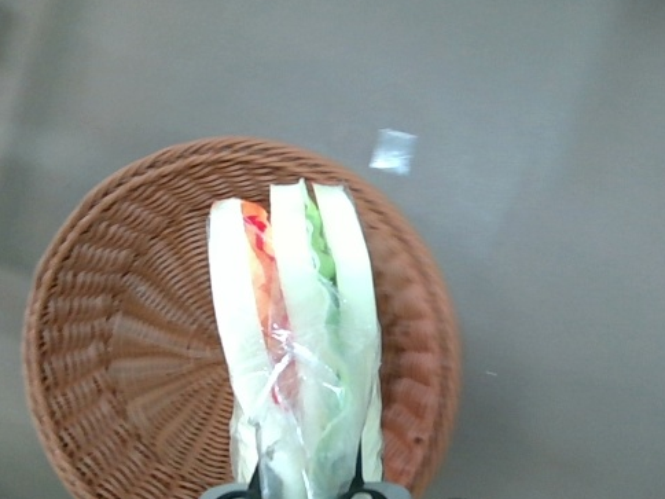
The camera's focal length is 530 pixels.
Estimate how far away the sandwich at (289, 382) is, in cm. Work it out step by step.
Physical size: about 3.9 cm
Opposite edges: (233, 389), (379, 373)
Size in pixels = sqrt((379 - 233)^2 + (389 - 373)^2) = 147 px
Depth = focal length * physical size / size in pixels = 530 * 3.9 / 147 = 14.1 cm
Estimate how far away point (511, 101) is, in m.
0.383
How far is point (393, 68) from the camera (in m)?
0.390
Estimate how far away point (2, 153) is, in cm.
41.9
